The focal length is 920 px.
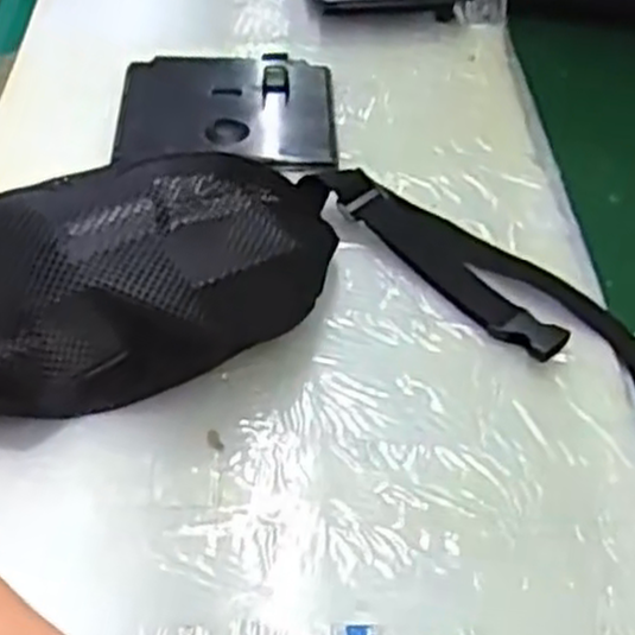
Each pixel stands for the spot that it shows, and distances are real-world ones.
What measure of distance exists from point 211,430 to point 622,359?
0.247 metres

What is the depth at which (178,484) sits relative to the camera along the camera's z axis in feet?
1.507

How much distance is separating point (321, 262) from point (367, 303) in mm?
47

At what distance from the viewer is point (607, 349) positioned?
54.6cm

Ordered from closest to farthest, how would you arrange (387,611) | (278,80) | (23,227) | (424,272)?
(387,611) → (23,227) → (424,272) → (278,80)

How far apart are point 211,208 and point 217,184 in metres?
0.020

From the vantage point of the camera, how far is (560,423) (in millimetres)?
501

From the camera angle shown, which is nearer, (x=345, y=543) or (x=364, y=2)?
(x=345, y=543)

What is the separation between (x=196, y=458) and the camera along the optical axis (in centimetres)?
47.3

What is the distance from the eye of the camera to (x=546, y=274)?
58.0 cm

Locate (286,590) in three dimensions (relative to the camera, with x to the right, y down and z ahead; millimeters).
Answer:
(-15, 128, 420)

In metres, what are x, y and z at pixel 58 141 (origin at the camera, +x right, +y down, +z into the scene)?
(-0.187, -0.126, 0.668)

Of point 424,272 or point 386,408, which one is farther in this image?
point 424,272

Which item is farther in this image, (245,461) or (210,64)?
(210,64)

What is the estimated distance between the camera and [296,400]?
510mm

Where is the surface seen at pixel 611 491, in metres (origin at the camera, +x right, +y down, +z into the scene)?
(0.151, 0.090, 0.474)

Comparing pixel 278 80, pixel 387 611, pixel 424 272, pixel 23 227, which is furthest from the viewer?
pixel 278 80

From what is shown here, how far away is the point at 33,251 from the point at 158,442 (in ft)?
0.386

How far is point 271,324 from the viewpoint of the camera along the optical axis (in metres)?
0.498

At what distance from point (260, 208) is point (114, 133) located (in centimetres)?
20.4

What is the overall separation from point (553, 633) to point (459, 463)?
9.9 cm

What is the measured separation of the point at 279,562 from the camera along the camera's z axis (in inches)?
17.09

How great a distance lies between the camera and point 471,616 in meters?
0.418
